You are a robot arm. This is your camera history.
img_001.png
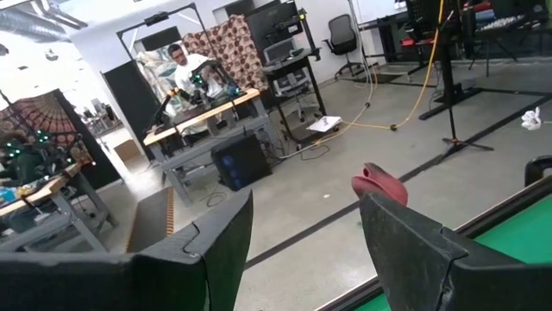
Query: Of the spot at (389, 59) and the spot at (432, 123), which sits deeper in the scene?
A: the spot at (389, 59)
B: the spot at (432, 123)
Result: A
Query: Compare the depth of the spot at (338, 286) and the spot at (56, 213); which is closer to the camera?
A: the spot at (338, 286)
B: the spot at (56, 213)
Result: A
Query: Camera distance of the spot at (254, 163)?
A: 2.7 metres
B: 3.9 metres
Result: A
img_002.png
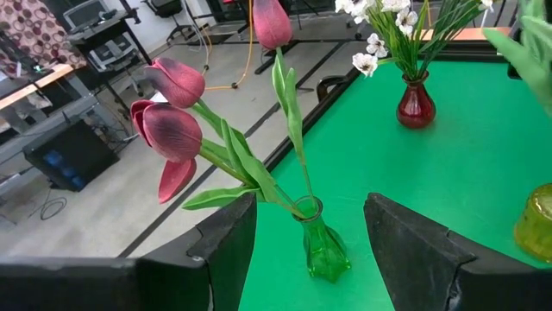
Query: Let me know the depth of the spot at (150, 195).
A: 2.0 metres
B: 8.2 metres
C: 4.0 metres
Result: A
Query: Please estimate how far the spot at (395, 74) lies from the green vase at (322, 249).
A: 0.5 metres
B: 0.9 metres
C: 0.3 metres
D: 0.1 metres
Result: A
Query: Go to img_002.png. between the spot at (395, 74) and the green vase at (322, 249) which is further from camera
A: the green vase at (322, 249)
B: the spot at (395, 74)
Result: B
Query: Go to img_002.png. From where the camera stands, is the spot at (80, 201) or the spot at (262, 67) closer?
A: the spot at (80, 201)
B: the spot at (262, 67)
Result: A
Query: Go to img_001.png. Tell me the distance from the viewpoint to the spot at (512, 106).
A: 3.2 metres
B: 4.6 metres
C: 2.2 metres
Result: C
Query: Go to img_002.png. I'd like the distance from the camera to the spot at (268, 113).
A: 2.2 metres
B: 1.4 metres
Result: A
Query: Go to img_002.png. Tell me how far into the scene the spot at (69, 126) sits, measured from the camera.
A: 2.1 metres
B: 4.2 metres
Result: A
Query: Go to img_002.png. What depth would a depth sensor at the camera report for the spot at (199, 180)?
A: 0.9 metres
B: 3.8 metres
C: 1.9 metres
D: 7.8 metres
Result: C
